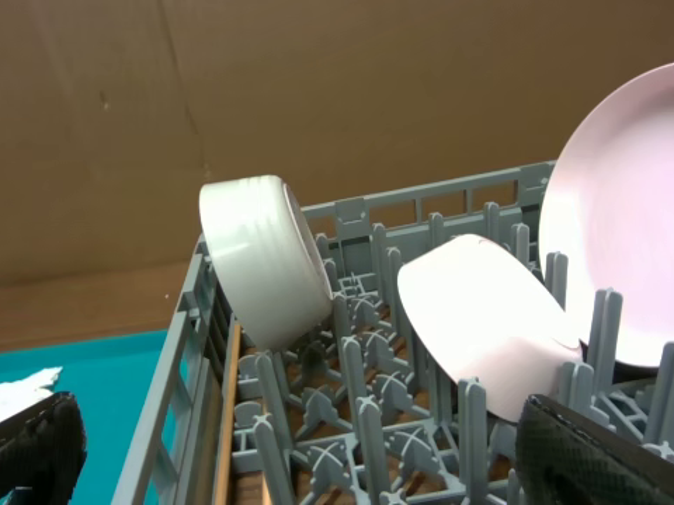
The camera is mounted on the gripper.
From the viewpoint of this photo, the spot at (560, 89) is 56.5 cm away.
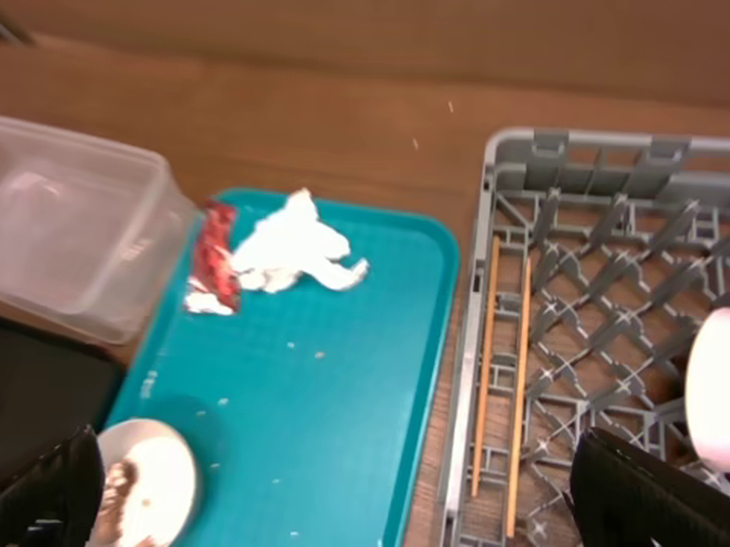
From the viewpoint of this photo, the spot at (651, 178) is 46.4 cm away.
